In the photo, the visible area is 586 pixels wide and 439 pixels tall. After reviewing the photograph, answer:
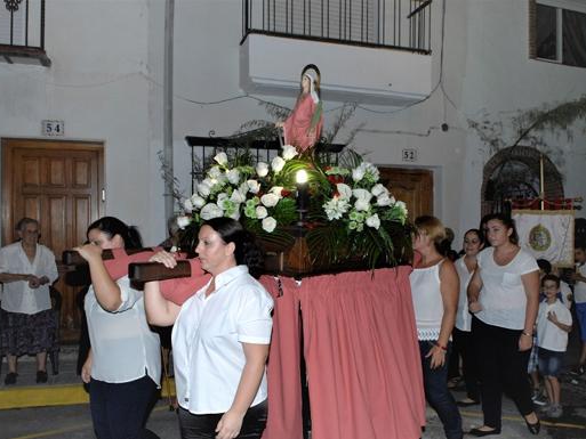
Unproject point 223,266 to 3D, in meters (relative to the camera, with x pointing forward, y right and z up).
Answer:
(2.79, -0.31, -0.21)

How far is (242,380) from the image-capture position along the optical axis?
2.64m

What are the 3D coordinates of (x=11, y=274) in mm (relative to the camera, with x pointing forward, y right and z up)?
(6831, -3020, -590)

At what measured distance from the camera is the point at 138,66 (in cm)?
852

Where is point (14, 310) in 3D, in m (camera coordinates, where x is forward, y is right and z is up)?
(6.90, -3.02, -0.99)

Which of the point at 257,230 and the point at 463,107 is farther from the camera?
the point at 463,107

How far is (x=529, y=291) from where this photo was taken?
15.3 feet

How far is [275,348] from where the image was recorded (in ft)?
11.5

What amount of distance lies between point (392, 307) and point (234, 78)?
597cm

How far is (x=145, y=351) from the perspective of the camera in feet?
11.5

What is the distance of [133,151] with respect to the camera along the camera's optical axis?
842 cm

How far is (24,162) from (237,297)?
6427 mm

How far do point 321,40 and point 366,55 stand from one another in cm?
70

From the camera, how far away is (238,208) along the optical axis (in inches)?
137

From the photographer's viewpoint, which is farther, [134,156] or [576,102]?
[576,102]

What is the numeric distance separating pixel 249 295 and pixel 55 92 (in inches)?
254

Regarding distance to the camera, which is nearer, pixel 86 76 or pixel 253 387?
pixel 253 387

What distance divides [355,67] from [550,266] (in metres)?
4.00

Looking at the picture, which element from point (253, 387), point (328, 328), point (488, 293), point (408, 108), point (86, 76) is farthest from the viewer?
point (408, 108)

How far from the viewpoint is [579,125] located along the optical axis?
36.6ft

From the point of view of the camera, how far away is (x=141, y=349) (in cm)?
350

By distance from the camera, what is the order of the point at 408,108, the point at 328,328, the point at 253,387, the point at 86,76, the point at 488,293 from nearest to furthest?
the point at 253,387, the point at 328,328, the point at 488,293, the point at 86,76, the point at 408,108

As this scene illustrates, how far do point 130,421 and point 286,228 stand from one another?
1.36m
